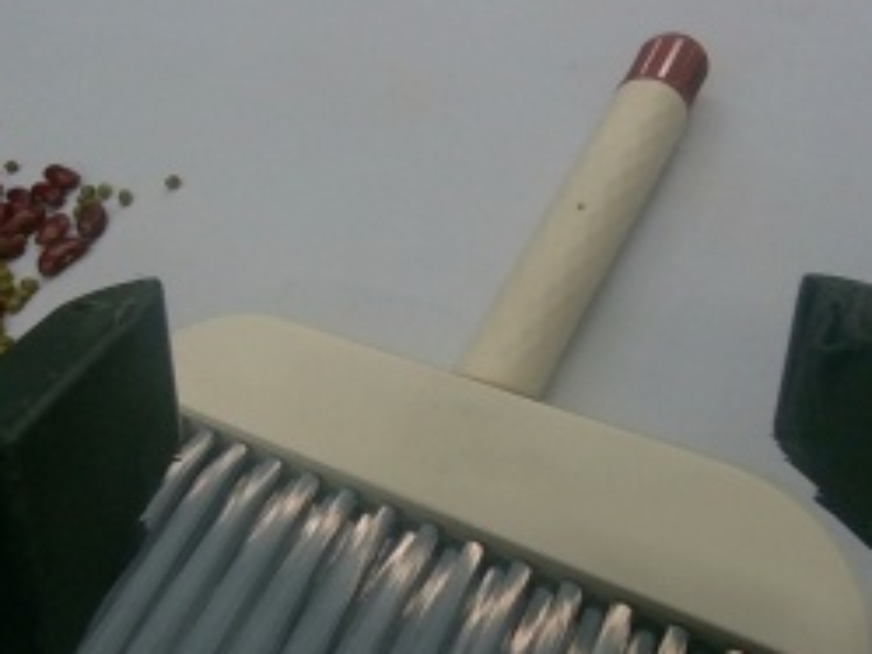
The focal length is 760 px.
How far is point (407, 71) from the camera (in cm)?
28.7
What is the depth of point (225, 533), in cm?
16.2
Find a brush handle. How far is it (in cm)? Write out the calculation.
Location: (569, 253)
Edge pixels: (558, 196), (625, 234)
Span in the image = sqrt((625 - 558)^2 + (234 - 196)^2) = 77 px
Actual span ≈ 2.0 cm
Depth = focal length * actual span / span in the image = 760 * 2.0 / 77 = 19.7 cm
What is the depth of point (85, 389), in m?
0.08
